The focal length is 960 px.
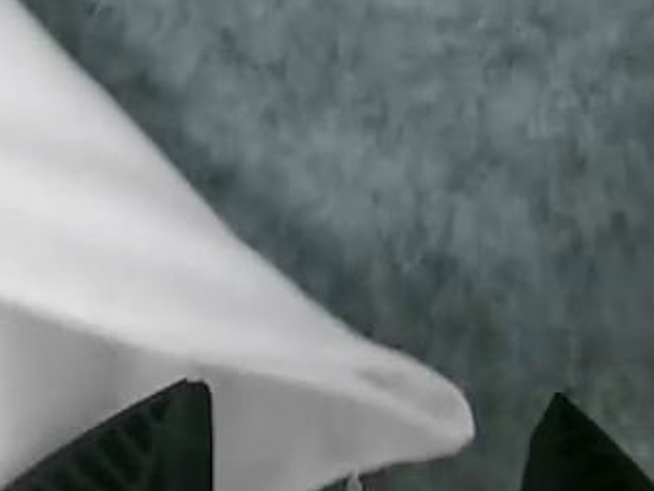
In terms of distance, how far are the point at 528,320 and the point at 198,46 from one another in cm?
5.7

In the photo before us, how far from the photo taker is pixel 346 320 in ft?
0.417

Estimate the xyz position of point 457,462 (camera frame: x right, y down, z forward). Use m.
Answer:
(0.018, 0.030, 0.134)

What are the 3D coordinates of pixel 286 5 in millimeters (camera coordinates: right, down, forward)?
(-5, -29, 117)

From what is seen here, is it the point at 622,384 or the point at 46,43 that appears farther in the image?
the point at 622,384

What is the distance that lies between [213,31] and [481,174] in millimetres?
39

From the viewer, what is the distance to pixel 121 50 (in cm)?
11.5

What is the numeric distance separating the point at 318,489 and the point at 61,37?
0.068 metres

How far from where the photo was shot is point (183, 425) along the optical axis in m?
0.116

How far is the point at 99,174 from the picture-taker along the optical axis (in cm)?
11.0

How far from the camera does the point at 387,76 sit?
121mm

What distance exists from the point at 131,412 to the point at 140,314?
12 millimetres

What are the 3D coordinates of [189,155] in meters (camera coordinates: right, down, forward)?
(-0.017, -0.011, 0.118)

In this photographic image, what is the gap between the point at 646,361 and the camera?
13.6 centimetres

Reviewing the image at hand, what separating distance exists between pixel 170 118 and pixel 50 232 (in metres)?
0.020

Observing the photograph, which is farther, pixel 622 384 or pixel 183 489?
pixel 622 384

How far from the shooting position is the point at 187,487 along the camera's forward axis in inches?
4.57

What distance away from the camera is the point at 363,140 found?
0.402 feet

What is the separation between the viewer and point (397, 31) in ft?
0.395

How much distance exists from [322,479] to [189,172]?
0.148 ft
